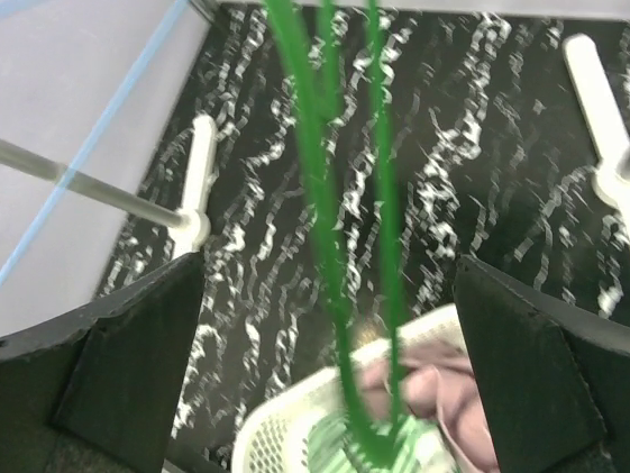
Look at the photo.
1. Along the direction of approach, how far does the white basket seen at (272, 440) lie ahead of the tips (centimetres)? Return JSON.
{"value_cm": 4.1}
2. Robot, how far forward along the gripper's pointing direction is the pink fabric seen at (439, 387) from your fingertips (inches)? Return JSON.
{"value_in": 2.4}
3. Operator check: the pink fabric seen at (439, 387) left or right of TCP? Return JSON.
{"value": "right"}
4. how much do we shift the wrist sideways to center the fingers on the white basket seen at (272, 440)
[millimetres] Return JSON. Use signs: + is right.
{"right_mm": -65}
